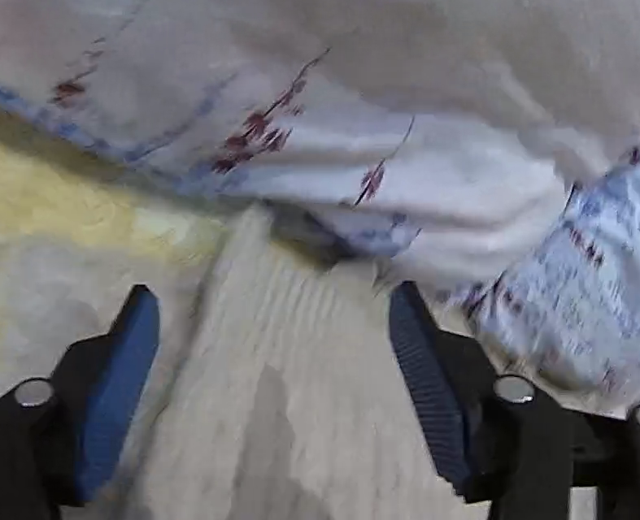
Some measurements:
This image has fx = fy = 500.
Query: How far does the spot at pixel (372, 97) lie from the point of view of this shot? [millimeters]
Result: 171 mm
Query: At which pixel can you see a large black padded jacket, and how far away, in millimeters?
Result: not in view
Query: Do you see a beige ribbed knit garment anywhere? Yes or no?
Result: yes
